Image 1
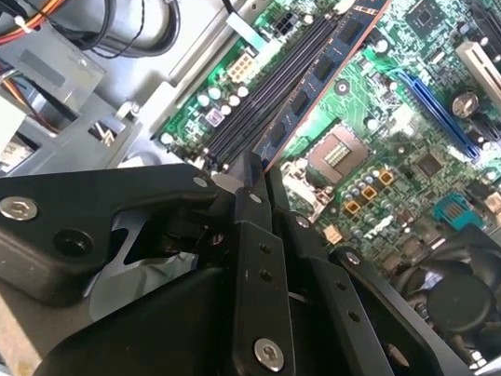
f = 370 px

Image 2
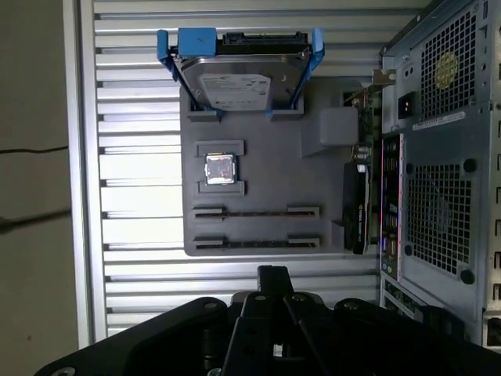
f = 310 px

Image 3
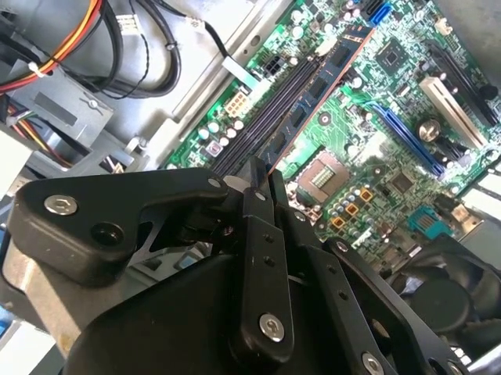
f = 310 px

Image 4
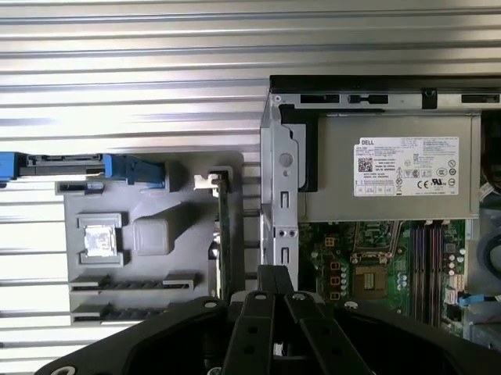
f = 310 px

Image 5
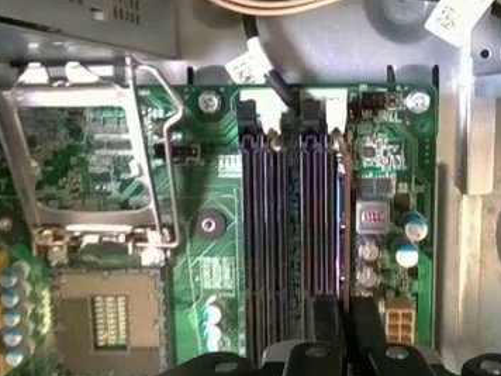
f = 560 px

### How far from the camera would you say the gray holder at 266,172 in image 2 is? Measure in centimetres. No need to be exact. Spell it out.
Thirty-seven centimetres

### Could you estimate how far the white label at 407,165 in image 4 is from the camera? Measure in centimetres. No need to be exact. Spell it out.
Twenty-two centimetres

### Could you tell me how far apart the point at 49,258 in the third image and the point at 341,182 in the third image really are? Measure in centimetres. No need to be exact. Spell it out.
Twenty-six centimetres

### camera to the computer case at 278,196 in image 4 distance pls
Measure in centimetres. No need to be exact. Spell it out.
Twenty-one centimetres

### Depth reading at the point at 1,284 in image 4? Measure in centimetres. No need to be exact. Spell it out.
Thirty-eight centimetres

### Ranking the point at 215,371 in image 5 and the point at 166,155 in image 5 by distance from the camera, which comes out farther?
The point at 166,155 in image 5

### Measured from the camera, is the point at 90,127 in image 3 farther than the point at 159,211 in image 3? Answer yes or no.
Yes

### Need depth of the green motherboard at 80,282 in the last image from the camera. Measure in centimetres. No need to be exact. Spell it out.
Twenty-one centimetres

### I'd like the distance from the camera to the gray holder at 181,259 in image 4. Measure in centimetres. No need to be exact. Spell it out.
Thirty-seven centimetres

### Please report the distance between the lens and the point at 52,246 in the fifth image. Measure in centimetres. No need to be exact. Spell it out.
Twenty-one centimetres

